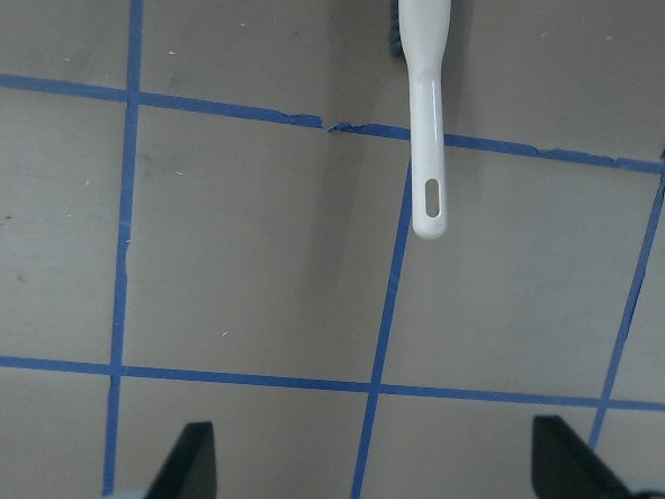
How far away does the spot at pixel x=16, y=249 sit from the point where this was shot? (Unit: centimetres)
Approximately 43.2 centimetres

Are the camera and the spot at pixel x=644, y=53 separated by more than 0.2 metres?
Yes

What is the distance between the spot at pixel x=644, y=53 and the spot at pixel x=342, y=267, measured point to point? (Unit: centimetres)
Approximately 31.6 centimetres

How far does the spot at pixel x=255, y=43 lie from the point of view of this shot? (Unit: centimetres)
Approximately 41.1 centimetres

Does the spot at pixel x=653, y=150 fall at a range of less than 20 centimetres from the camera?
No

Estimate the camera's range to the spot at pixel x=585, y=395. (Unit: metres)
Approximately 0.523 metres

